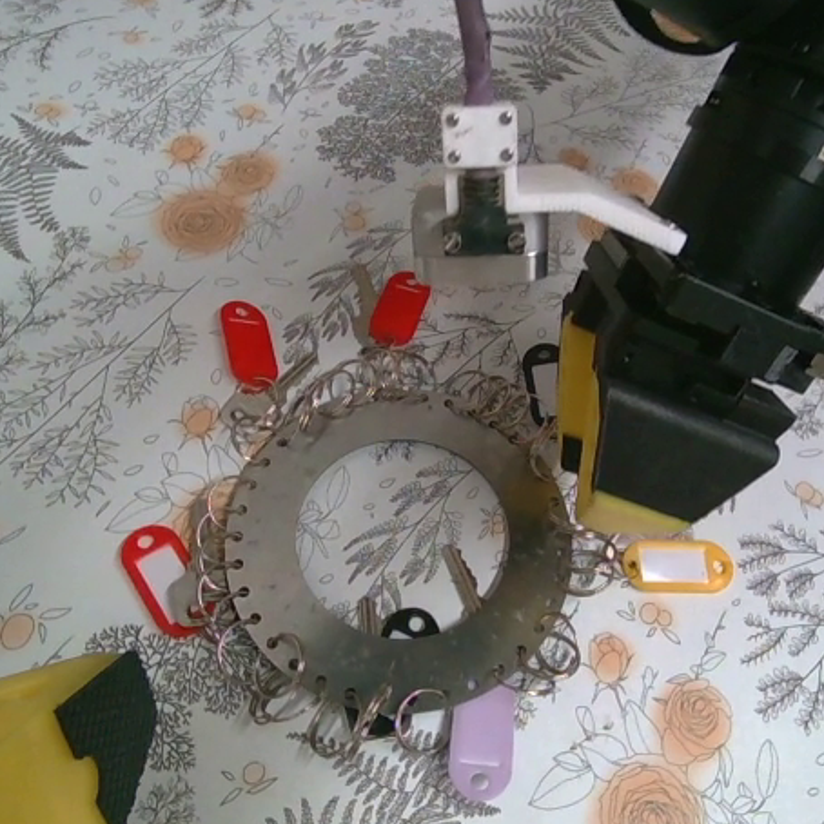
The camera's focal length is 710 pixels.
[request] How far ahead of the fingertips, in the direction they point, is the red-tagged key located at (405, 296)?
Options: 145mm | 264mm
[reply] 264mm
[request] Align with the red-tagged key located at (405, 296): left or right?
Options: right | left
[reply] left
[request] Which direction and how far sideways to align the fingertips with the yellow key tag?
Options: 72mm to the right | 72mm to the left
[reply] 72mm to the right
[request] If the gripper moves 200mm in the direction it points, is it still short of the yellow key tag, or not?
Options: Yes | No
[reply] No
